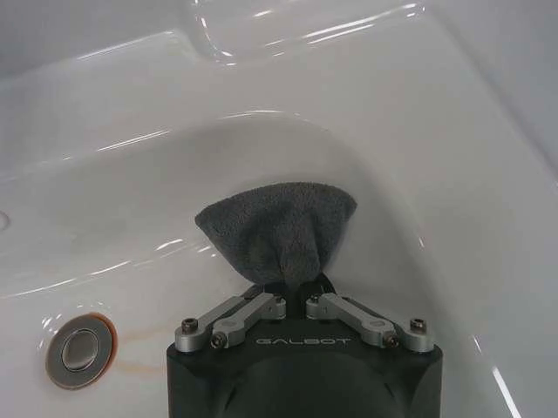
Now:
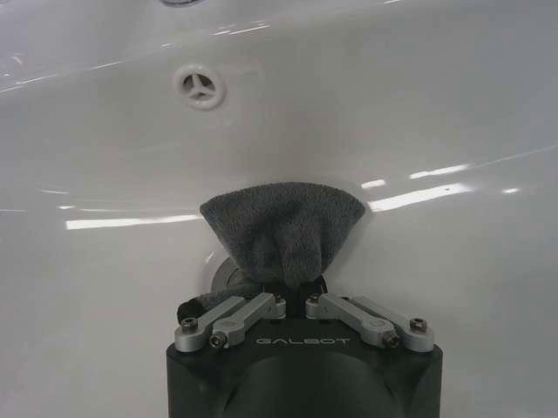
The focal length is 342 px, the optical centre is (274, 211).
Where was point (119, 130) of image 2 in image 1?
out of view
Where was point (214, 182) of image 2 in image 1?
[28, 284]
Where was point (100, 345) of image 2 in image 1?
out of view
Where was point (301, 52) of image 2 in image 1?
[54, 194]
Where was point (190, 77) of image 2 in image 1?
out of view
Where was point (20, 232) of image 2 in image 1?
out of view
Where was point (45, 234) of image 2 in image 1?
out of view
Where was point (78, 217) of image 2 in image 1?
out of view
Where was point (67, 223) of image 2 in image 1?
out of view
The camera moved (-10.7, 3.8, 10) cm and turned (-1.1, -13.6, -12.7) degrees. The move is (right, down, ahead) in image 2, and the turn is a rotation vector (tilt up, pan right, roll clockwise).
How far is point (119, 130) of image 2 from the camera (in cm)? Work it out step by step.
In image 1: out of view, so can't triangulate
Depth by eye ≈ 22.0 cm
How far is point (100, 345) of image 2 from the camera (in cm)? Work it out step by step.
In image 1: out of view, so can't triangulate
Depth by eye ≈ 25.9 cm
